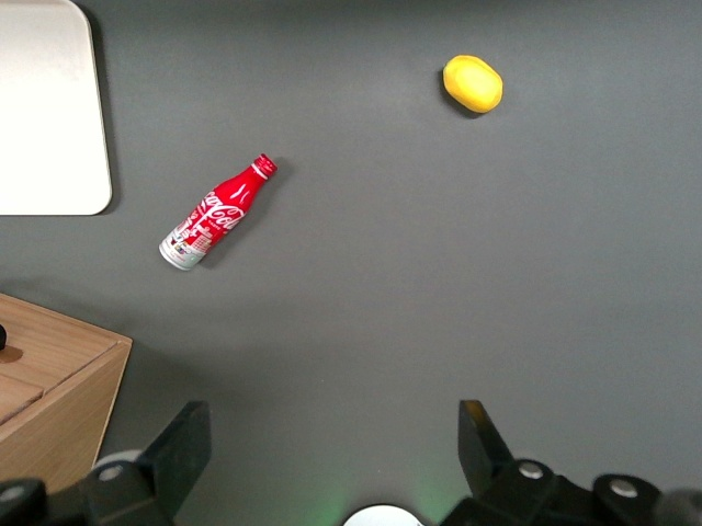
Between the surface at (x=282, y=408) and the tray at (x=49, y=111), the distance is 52.4 centimetres.
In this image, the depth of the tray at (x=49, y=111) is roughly 55.6 centimetres.
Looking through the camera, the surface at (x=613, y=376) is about 63.7 centimetres away.
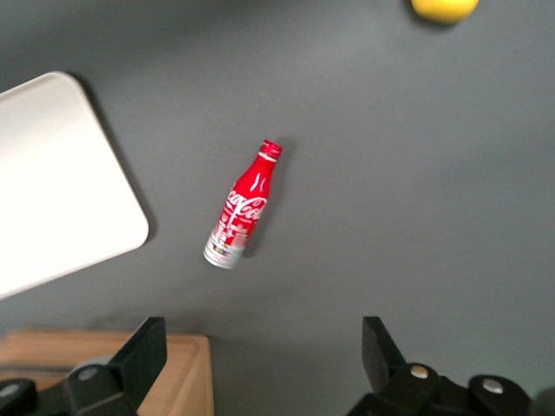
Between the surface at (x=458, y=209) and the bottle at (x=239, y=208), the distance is 31.3 centimetres.
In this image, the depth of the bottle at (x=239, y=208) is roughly 44.2 centimetres.
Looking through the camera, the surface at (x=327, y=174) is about 47.8 centimetres away.
